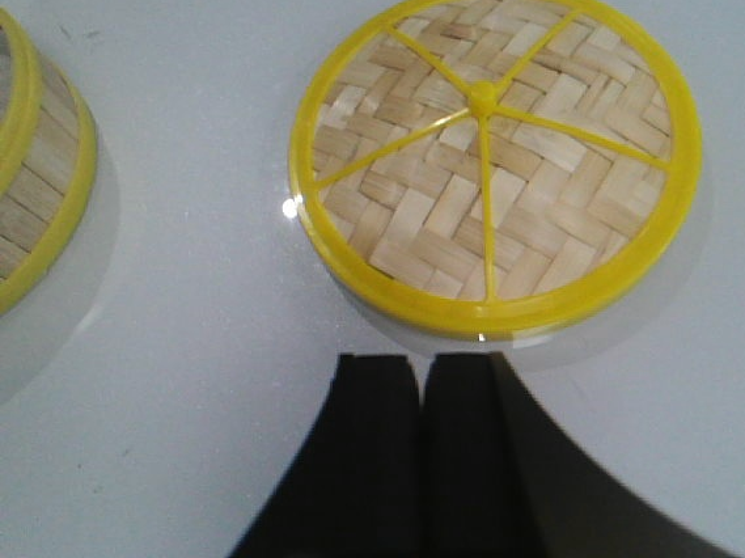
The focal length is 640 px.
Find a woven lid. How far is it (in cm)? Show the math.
Location: (495, 152)
Opposite edges: (291, 170), (698, 148)
Size in the image = sqrt((698 - 291)**2 + (170 - 148)**2) = 408 px
Actual size ~ 21.3 cm
Distance from the camera = focal length * actual size / size in the image = 640 * 21.3 / 408 = 33.4 cm
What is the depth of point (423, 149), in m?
0.330
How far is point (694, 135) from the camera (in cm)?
33.4
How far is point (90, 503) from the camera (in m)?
0.306
